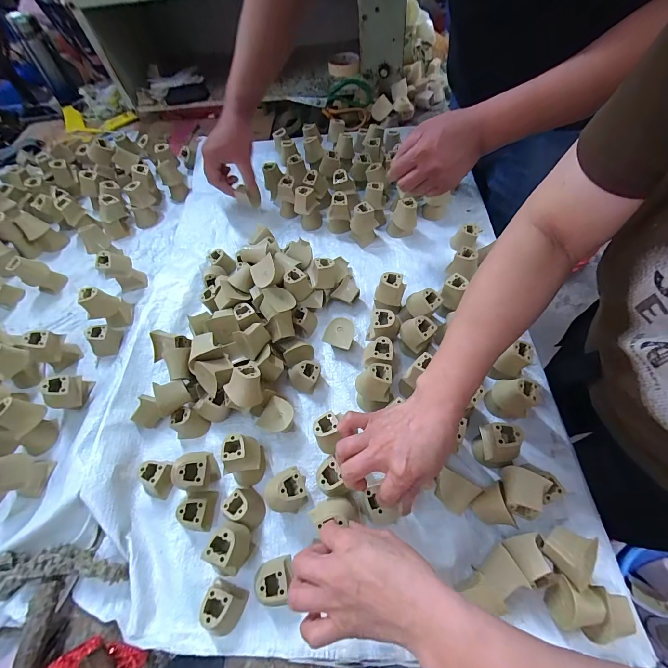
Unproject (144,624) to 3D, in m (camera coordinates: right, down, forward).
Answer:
(-0.201, 0.311, 0.358)

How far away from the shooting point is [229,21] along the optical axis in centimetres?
79.8

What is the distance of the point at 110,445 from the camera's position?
437 millimetres

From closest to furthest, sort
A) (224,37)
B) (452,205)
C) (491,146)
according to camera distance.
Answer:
(491,146)
(452,205)
(224,37)

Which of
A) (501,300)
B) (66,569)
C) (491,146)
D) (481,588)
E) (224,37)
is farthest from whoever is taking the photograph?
(224,37)

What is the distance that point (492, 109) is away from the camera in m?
0.417

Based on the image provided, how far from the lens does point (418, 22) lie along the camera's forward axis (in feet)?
2.841

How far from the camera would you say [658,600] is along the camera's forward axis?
0.450m

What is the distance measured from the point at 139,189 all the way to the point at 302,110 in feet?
1.434

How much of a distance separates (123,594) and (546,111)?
2.517 feet

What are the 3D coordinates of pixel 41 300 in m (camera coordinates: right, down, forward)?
(-0.531, -0.062, 0.613)

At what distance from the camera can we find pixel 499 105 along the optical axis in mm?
414

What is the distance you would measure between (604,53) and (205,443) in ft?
2.222

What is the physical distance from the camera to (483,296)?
0.990 ft

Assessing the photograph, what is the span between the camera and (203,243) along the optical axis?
2.139ft

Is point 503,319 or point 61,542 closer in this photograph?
point 503,319

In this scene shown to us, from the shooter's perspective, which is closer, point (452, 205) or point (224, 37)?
point (452, 205)

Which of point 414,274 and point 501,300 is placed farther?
point 414,274

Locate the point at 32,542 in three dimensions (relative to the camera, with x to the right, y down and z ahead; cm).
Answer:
(-35.8, 24.8, 40.0)

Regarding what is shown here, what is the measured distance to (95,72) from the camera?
0.967 metres

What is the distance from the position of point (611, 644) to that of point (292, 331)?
1.570 feet

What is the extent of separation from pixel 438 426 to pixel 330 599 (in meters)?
0.165

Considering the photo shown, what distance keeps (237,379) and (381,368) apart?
18.2 cm
